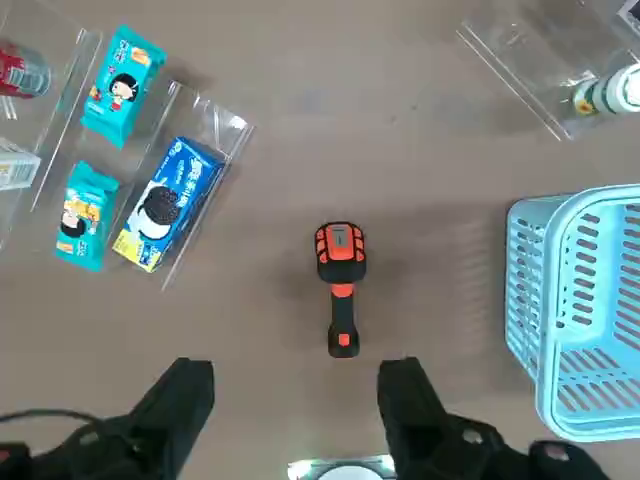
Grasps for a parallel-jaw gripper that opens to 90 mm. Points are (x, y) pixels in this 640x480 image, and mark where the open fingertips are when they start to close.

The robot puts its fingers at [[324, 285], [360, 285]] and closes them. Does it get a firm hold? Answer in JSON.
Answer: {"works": true}

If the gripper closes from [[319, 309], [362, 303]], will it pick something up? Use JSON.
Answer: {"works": true}

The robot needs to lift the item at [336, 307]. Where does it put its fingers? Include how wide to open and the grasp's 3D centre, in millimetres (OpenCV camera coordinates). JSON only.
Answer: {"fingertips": [[324, 294], [359, 291]], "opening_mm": 52, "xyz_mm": [27, 72, 573]}

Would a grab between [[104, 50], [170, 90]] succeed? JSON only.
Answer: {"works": true}

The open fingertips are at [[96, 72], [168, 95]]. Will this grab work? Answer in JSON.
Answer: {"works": true}

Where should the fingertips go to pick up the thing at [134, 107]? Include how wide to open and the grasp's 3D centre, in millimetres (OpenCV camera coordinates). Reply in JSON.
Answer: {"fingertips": [[94, 70], [165, 105]], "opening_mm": 89, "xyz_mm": [-228, -185, 456]}

